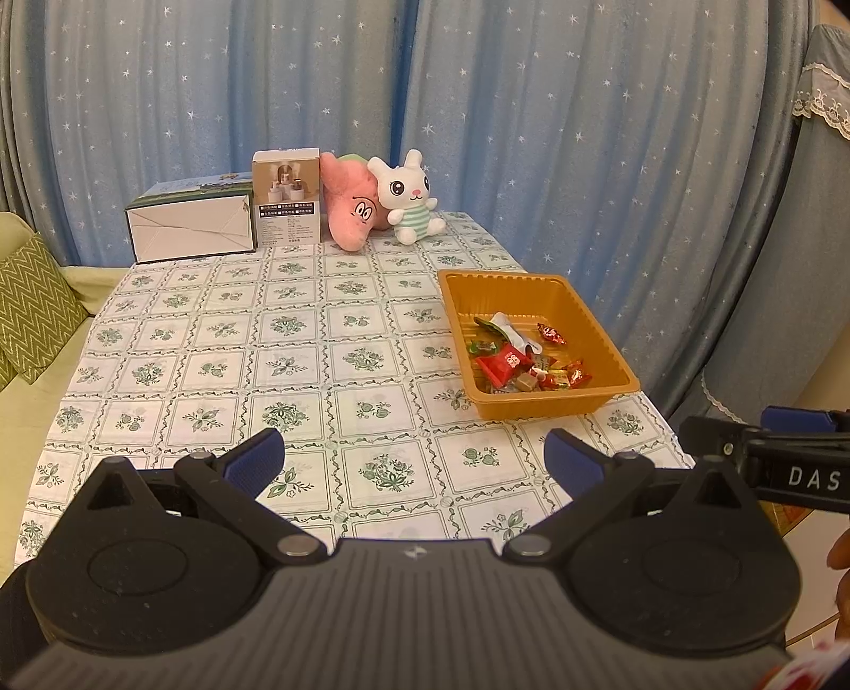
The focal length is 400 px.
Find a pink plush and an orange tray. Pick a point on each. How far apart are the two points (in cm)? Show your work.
Pink plush: at (355, 209), depth ≈ 76.0 cm
Orange tray: at (529, 298), depth ≈ 61.5 cm
Gap across the image ≈ 35.7 cm
Depth gap = 76.0 − 61.5 = 14.5 cm
Distance = √(gap across the image² + depth gap²) = √(35.7² + 14.5²) = 38.5 cm
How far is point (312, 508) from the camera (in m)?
0.339
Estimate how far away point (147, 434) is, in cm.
37.2
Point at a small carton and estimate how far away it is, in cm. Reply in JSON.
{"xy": [287, 185], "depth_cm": 69.9}
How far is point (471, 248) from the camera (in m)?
0.813
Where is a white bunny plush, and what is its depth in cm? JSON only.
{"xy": [402, 188], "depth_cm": 74.2}
